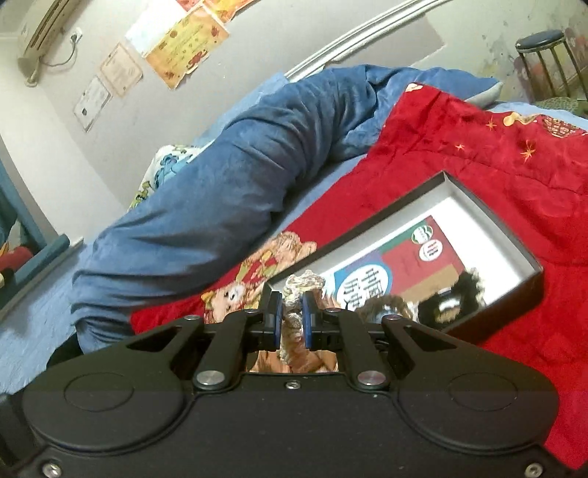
[INFO] the surface at 336,265 vs the surface at 434,268 nearer: The surface at 434,268
[INFO] depth reading for the surface at 129,64: 994 mm
[INFO] foreground pick, the surface at 220,104 vs the surface at 114,185: The surface at 220,104
[INFO] the surface at 454,229/the surface at 317,342 closer to camera: The surface at 317,342
[INFO] the surface at 454,229 to the surface at 434,268 dist: 58 mm
